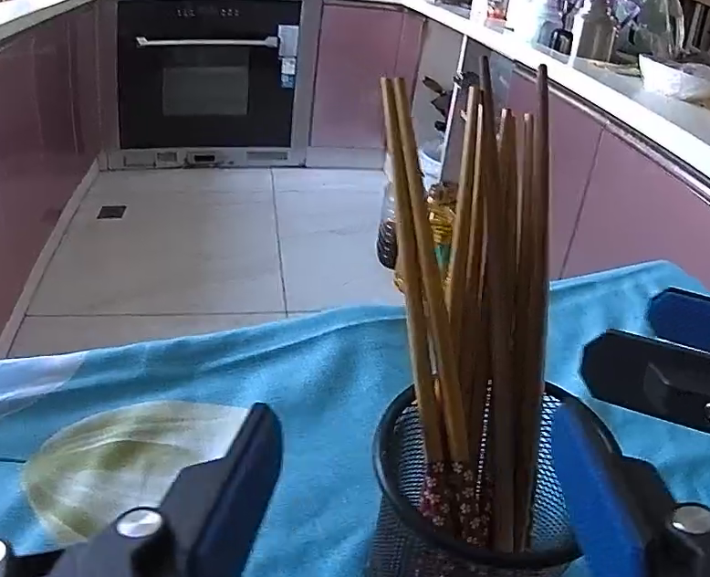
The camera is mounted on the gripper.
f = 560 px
camera depth of point <96, 47>: 1924 mm
point <164, 217>/point <284, 330> closer to camera: point <284, 330>
camera depth of point <290, 504>: 264 mm
point <490, 566> depth from viewpoint: 152 mm
farther one between point <163, 91> and point <622, 306>: point <163, 91>
point-to-point distance point <163, 91>–point <290, 504>: 2205 mm
point <164, 217> → point <284, 330> length: 1753 mm
